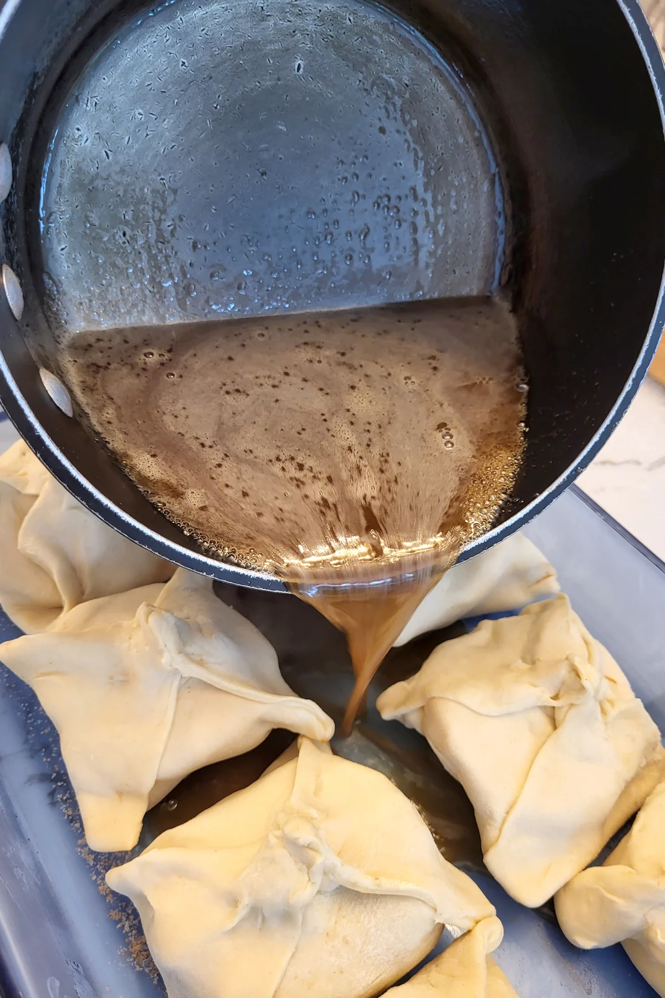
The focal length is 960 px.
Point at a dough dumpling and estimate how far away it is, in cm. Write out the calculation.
Pixel: (485, 586)
Edges: (395, 643), (546, 560)
Apparent span = √((546 − 395)² + (643 − 560)²) = 172 px
Real span ≈ 5.5 cm
Depth = focal length × real span / apparent span = 960 × 5.5 / 172 = 30.7 cm
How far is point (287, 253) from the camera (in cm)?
26.3
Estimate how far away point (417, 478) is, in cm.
25.1
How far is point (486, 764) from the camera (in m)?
0.271
